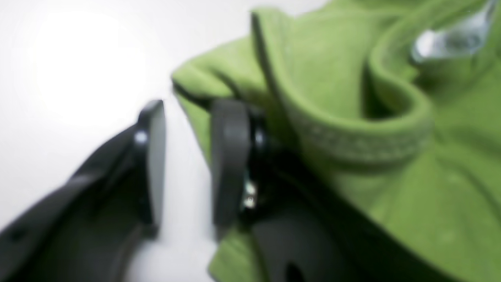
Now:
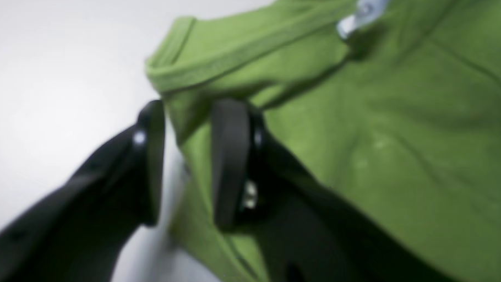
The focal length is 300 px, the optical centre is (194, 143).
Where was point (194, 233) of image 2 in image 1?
hidden
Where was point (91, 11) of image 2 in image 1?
out of view
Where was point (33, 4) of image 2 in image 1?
out of view
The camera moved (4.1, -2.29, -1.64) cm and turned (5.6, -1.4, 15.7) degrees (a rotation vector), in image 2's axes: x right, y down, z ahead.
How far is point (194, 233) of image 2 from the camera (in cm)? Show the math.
In image 1: hidden, so can't triangulate
Depth ≈ 11.4 cm
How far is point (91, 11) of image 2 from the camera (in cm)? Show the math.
In image 1: out of view, so can't triangulate
Depth ≈ 13.3 cm
